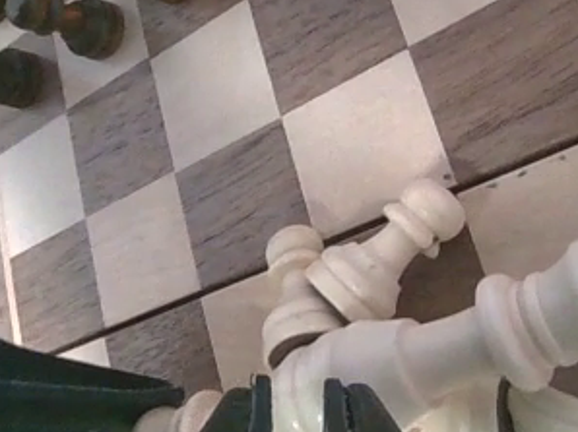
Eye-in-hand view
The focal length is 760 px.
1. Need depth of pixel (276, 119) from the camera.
0.158 meters
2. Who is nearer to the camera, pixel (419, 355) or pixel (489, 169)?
Pixel (419, 355)
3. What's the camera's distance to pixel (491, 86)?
0.133 meters
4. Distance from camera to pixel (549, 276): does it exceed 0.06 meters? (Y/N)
Y
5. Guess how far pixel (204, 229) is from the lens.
0.167 meters
